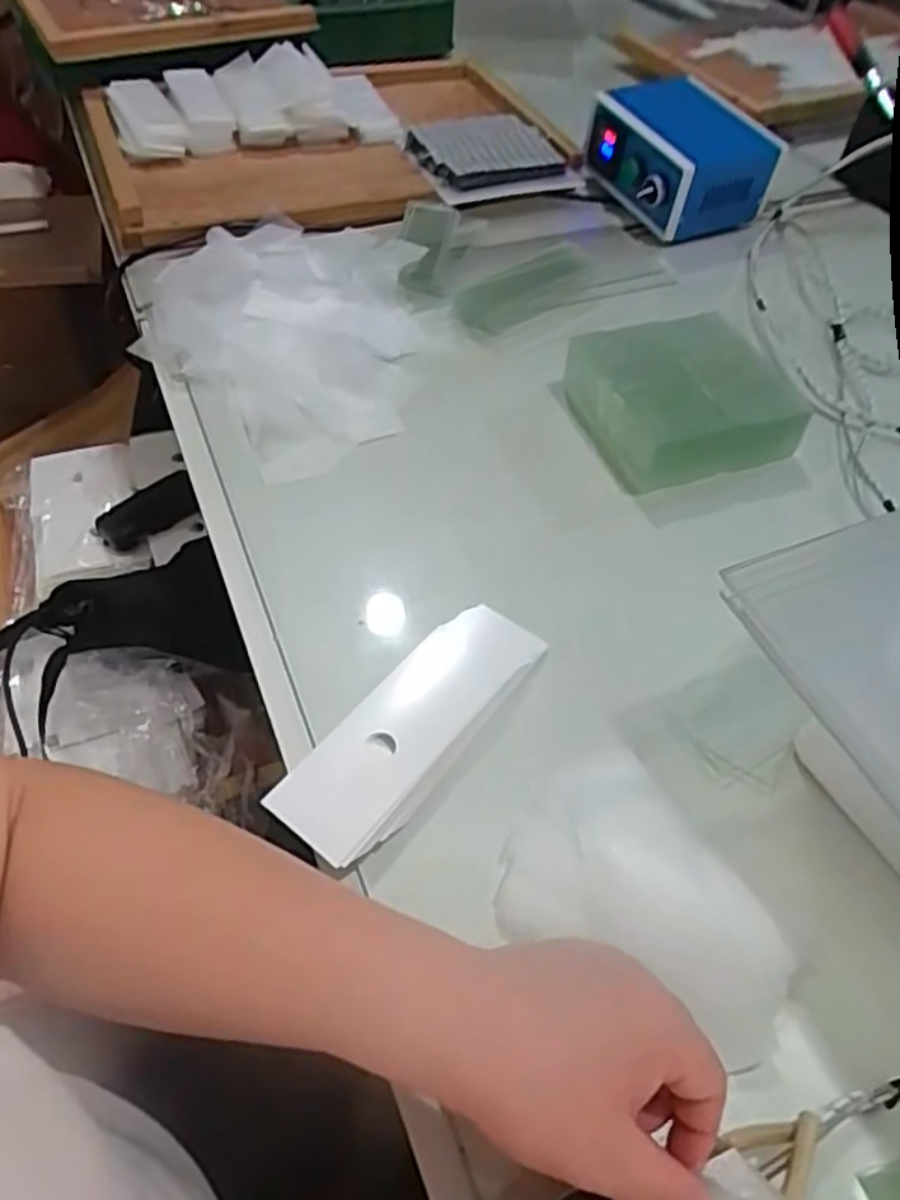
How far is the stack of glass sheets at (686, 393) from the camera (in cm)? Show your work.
Edge pixels: (577, 422), (786, 375)
True size ≈ 16.7 cm
Apparent size = sqrt((786 - 577)^2 + (422 - 375)^2) = 214 px
Focal length ≈ 780 px
Depth = focal length * true size / apparent size = 780 * 16.7 / 214 = 60.9 cm
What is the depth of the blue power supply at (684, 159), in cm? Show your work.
Edge pixels: (584, 157), (782, 157)
True size ≈ 20.9 cm
Apparent size = 782 - 584 = 198 px
Depth = focal length * true size / apparent size = 780 * 20.9 / 198 = 82.3 cm
